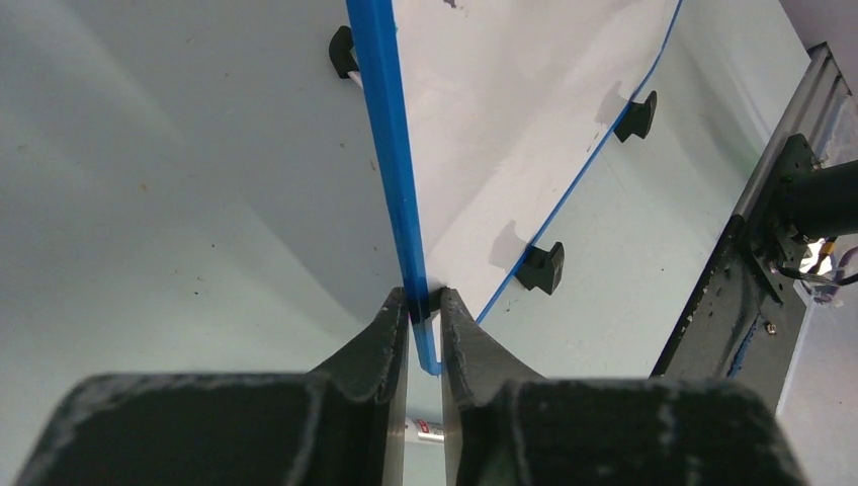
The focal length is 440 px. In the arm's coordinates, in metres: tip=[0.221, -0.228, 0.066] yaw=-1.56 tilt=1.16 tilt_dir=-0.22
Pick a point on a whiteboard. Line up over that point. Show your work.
Whiteboard: at (522, 71)
Spot straight below the gripper: (365, 312)
Offset right in the picture ≈ 0.012 m
Offset up in the picture ≈ 0.067 m
Picture right, in the arm's axes = (cos(yaw), sin(yaw)) = (cos(-1.56), sin(-1.56)) = (0.011, -1.000)
Picture up, in the arm's axes = (-sin(yaw), cos(yaw)) = (1.000, 0.011)
Move = offset right · picture right + offset up · picture up = 0.012 · (0.011, -1.000) + 0.067 · (1.000, 0.011) = (0.067, -0.011) m
Goal = tip + move = (0.221, -0.228) + (0.067, -0.011) = (0.288, -0.239) m
Length of the move = √(0.067² + (-0.011)²) = 0.068 m
Already lined up (within 0.02 m)? 0.068 ≥ 0.02, so no
